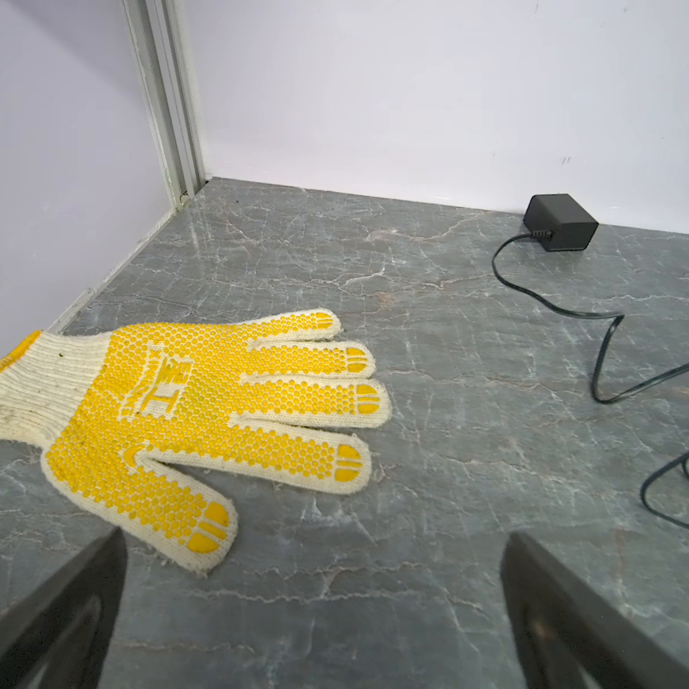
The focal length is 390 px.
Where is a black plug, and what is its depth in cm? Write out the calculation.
Location: (559, 223)
Endpoints: (532, 197), (585, 248)
Size in pixels = sqrt((585 - 532)**2 + (248 - 197)**2) = 74 px
True size ~ 6.1 cm
Depth = focal length * true size / size in pixels = 390 * 6.1 / 74 = 32.1 cm
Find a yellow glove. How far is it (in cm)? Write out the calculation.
Location: (142, 395)
Endpoints: (168, 324), (187, 568)
Size in pixels = sqrt((187 - 168)**2 + (568 - 324)**2) = 245 px
True size ~ 13.9 cm
Depth = focal length * true size / size in pixels = 390 * 13.9 / 245 = 22.1 cm
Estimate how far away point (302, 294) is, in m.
0.304
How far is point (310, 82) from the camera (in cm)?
38.3
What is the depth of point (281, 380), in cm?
23.2
